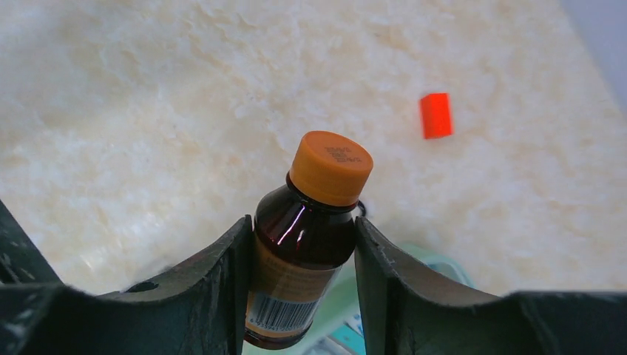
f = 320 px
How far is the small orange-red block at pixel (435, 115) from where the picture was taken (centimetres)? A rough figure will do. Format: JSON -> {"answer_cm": 37}
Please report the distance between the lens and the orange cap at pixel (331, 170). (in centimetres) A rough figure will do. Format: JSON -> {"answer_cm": 12}
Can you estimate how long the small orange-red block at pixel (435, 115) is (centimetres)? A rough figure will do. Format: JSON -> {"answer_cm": 5}
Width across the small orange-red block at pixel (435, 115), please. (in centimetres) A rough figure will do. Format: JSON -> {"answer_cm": 4}
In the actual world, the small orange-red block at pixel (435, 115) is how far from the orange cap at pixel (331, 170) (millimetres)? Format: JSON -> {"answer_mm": 298}
